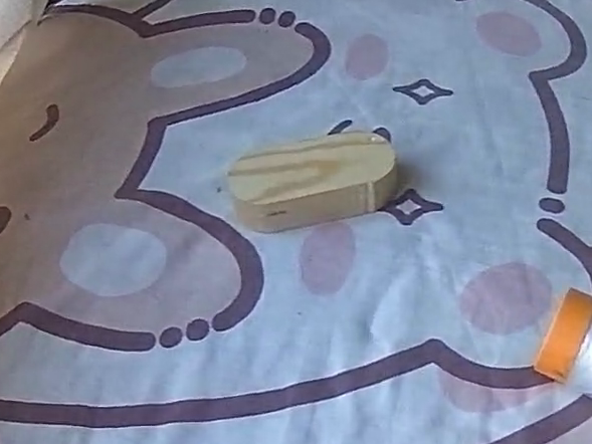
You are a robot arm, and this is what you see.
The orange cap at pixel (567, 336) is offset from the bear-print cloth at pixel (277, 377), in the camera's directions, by 5 inches to the right, 1 inch up and 1 inch back.
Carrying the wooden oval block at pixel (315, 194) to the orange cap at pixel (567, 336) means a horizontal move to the right in the frame.
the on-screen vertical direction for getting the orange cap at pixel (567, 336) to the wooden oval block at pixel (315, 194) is up
